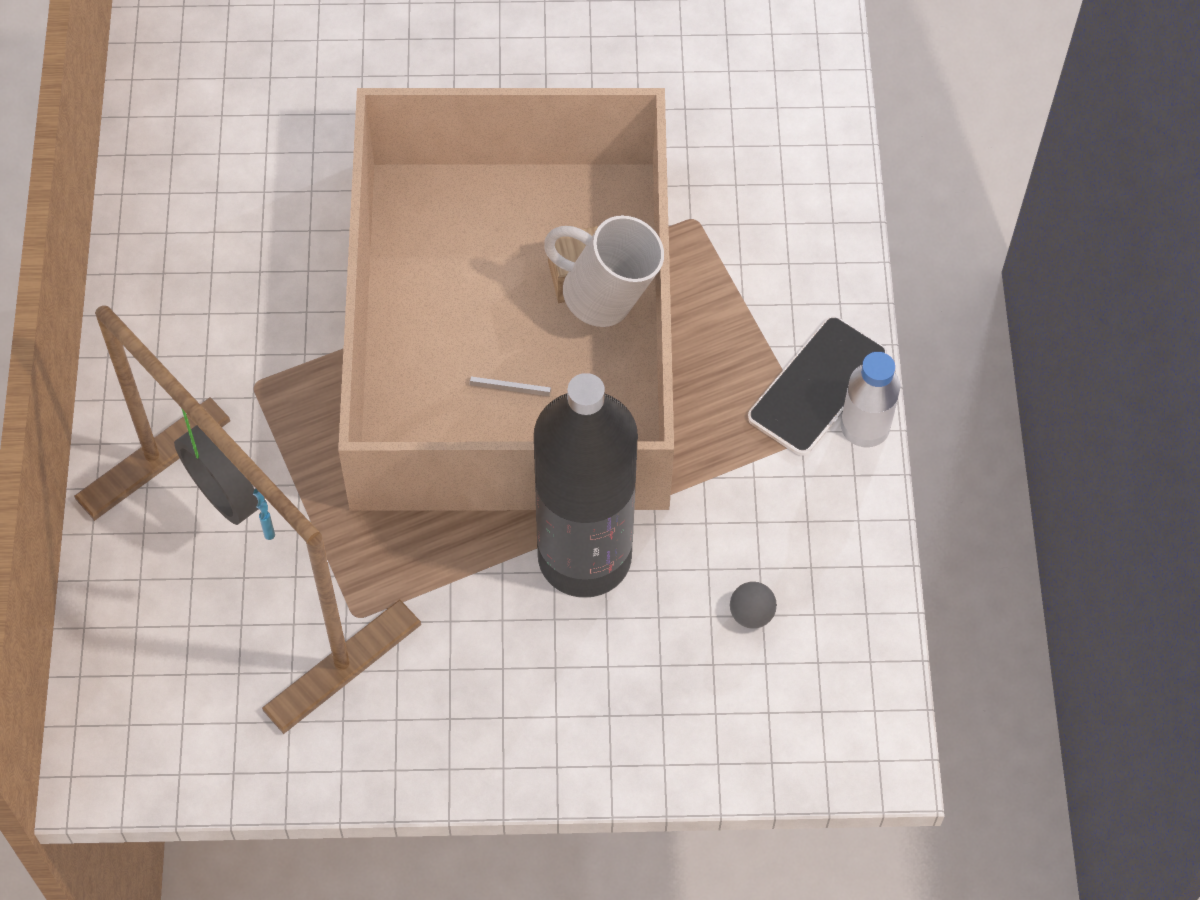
I want to know how far the point at (229, 508) is from the camera. [m] Roughly is fine.
=> About 2.1 m.
Of the two, the point at (787, 854) and the point at (514, 407), which is closest to the camera?
=> The point at (514, 407).
What's the camera's distance to the bottle at (871, 401) in m? Roughly is fine.
=> About 2.2 m.
